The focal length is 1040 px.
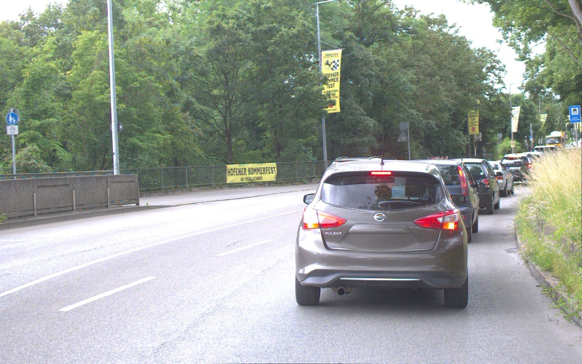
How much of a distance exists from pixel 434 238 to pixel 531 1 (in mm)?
25212

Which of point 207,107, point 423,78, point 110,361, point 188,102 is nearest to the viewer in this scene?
point 110,361

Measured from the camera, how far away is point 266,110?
56.0 meters

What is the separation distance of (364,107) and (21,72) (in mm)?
27848

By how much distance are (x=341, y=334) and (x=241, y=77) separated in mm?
48375

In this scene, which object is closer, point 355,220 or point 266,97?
point 355,220

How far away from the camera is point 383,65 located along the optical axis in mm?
69894

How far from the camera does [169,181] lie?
45.5 metres

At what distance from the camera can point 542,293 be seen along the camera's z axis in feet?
39.4

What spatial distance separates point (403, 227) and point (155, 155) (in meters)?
34.2

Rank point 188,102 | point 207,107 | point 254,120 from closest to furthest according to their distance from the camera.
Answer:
point 188,102 < point 207,107 < point 254,120

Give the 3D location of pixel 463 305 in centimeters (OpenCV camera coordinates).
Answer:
(176, 127, 1043)

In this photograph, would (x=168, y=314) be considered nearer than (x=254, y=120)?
Yes

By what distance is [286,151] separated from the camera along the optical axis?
190ft

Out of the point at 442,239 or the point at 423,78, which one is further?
the point at 423,78

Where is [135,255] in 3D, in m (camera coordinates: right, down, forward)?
(-2.42, 1.20, 16.29)

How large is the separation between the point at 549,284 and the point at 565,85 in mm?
53527

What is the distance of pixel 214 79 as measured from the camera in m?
56.9

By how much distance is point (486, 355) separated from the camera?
27.2 ft

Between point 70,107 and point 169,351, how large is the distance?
35.1m

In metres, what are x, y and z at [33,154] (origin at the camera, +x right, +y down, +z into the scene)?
(-9.36, -0.87, 37.99)

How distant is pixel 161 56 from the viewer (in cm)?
4667

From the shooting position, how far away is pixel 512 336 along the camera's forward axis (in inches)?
358
